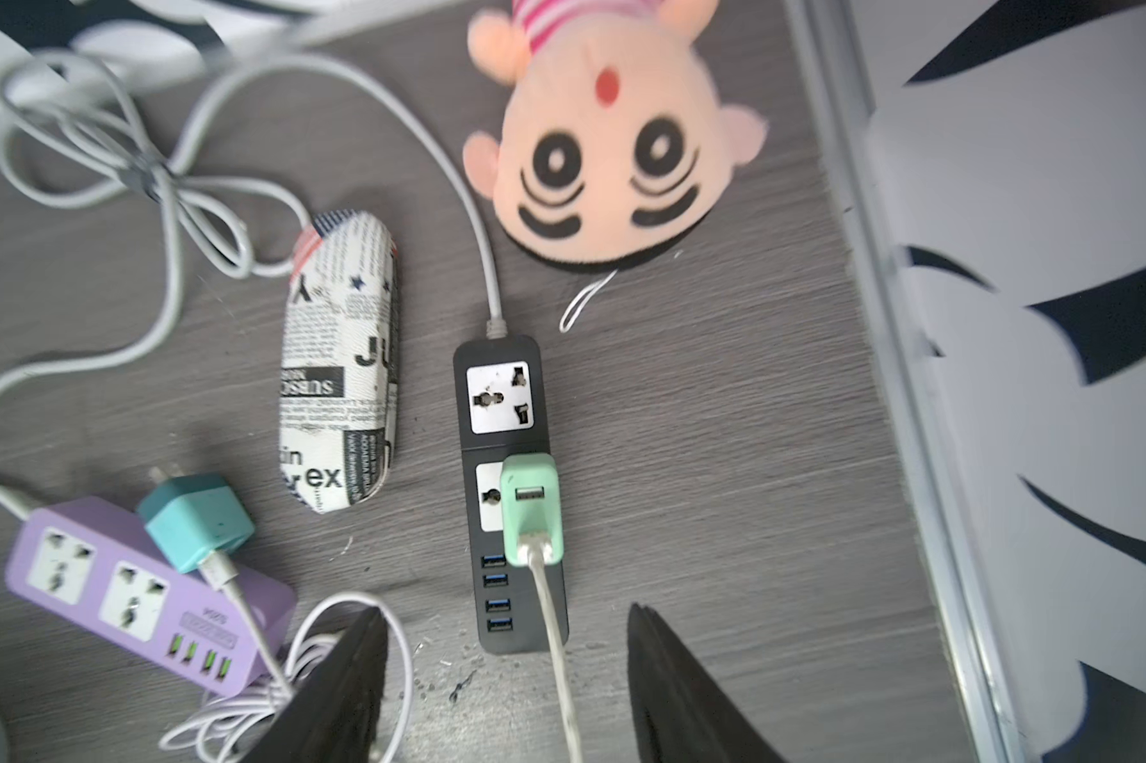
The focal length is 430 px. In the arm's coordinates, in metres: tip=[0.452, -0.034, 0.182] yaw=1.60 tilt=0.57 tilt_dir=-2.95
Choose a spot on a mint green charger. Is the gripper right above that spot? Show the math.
Mint green charger: at (526, 519)
Where the gripper would land: (537, 536)
Offset right in the picture ≈ -0.005 m
Offset up in the picture ≈ 0.005 m
Picture right, in the arm's axes = (cos(yaw), sin(yaw)) = (cos(1.60), sin(1.60)) = (-0.029, 1.000)
Picture up, in the arm's axes = (-sin(yaw), cos(yaw)) = (-1.000, -0.029)
Move = offset right * picture right + offset up * picture up = -0.005 * (-0.029, 1.000) + 0.005 * (-1.000, -0.029) = (-0.005, -0.005) m
Goal = tip + move = (0.452, -0.034) + (-0.005, -0.005) = (0.447, -0.039) m
Length of the move = sqrt((-0.005)^2 + (-0.005)^2) = 0.007 m
Lined up (within 0.02 m)? 0.007 < 0.02, so yes
